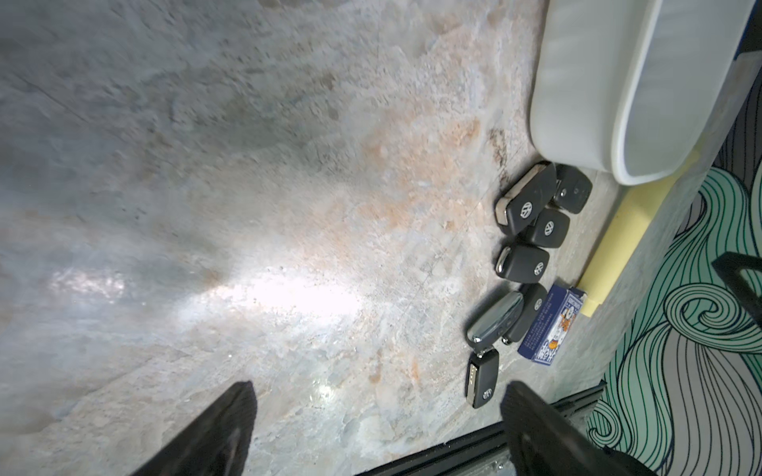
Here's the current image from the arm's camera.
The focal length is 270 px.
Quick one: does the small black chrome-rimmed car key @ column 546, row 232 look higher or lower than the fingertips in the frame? Higher.
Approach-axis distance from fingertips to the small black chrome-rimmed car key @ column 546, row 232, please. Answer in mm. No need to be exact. 154 mm.
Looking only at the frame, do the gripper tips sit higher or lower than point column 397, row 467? Higher.
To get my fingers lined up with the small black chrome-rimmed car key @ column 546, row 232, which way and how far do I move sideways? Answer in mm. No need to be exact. 152 mm right.
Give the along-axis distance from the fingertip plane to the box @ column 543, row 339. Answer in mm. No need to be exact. 167 mm.
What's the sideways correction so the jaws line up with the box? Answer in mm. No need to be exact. 195 mm right.
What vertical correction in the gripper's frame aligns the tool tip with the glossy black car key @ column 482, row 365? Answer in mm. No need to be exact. 132 mm down.
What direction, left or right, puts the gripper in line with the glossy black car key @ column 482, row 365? Right.
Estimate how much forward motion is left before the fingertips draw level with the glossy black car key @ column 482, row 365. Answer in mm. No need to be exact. 120 mm.
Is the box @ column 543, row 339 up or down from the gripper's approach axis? Down.
